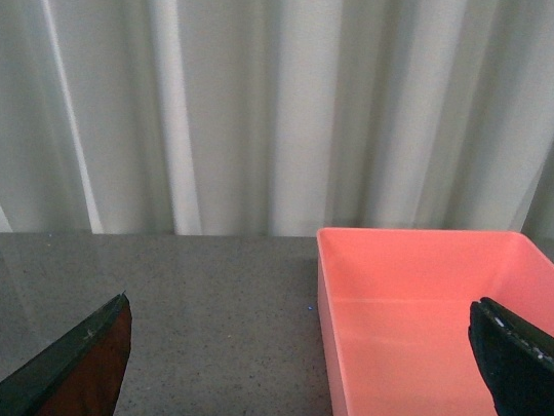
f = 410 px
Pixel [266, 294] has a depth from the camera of 540 millimeters.
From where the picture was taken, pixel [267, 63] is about 555 millimeters away.
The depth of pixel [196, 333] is 473 millimeters.
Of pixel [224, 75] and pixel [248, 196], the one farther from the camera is pixel [248, 196].
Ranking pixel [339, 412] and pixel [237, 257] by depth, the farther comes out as pixel [237, 257].
